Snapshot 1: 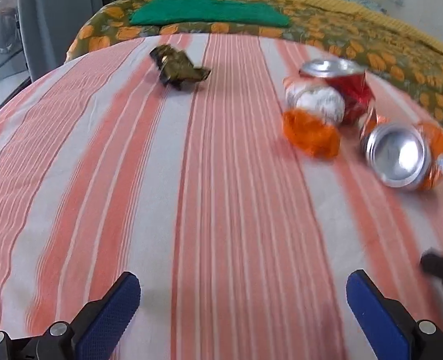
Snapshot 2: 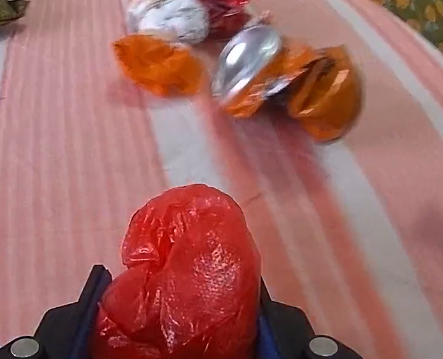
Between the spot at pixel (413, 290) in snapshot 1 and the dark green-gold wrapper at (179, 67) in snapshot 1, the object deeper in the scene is the dark green-gold wrapper at (179, 67) in snapshot 1.
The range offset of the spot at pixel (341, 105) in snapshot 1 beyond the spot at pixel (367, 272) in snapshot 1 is 67 mm.
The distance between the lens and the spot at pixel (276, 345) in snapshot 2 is 81 mm.
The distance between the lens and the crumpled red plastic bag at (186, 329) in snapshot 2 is 87 mm.
